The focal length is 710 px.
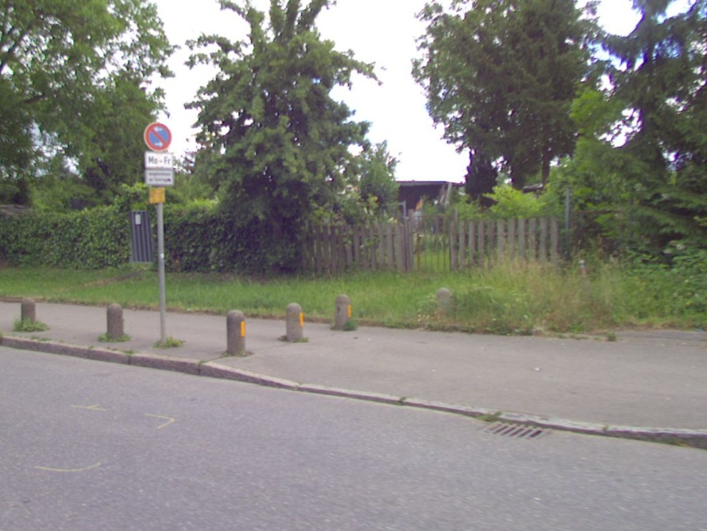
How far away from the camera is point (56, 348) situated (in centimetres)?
1032

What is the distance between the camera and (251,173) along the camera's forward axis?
57.7ft

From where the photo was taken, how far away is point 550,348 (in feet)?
32.8

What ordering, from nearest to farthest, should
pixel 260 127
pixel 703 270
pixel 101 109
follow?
pixel 703 270 → pixel 260 127 → pixel 101 109

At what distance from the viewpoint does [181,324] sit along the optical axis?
13085mm

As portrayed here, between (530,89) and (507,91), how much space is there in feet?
6.26

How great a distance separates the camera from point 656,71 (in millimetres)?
15916

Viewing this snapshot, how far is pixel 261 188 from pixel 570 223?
7.35 m

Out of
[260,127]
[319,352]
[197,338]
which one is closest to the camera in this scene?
[319,352]

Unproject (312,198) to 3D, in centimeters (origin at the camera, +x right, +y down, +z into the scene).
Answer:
(-108, -164, 1800)

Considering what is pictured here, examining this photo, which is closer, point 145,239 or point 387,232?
point 387,232

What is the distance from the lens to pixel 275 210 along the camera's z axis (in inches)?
727

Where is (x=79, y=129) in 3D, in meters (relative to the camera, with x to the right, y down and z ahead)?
(-9.59, -4.65, 23.85)

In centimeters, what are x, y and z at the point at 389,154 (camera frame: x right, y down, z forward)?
(222, -694, 4693)

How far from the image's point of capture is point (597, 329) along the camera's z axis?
11.3 meters

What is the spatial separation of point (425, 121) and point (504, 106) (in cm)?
784

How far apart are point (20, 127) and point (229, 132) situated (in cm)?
1372

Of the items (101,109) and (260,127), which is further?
(101,109)

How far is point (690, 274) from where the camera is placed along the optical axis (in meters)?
12.8

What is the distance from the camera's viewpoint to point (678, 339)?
10825mm

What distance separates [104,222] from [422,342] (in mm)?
15518

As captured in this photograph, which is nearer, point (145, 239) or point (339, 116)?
point (339, 116)

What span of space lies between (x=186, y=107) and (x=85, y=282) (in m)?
6.57
